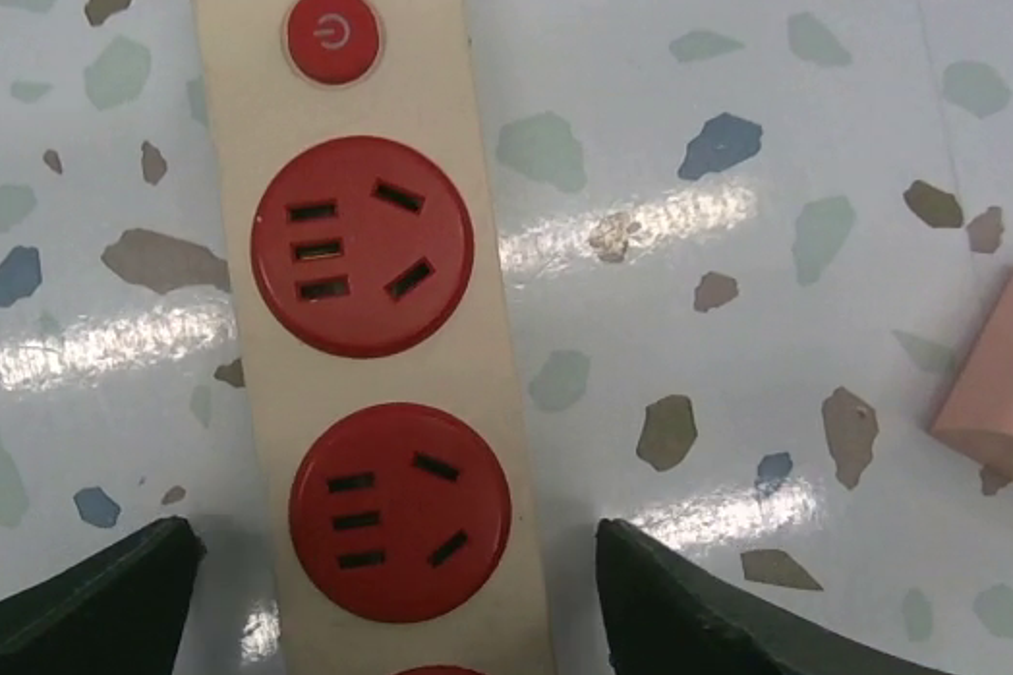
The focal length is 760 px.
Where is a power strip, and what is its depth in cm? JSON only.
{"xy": [341, 97], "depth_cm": 12.5}
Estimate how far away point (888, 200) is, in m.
0.159
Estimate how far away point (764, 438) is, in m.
0.158
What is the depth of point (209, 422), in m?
0.154
